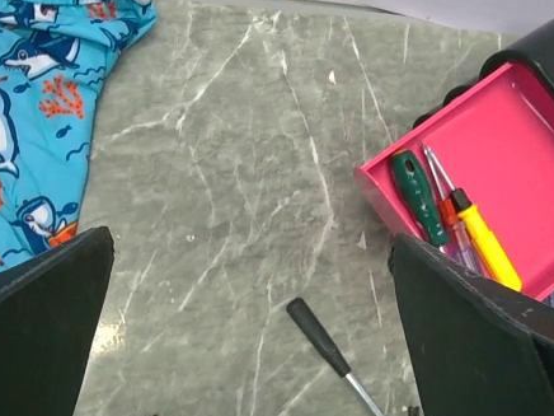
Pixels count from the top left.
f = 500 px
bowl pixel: not in this picture
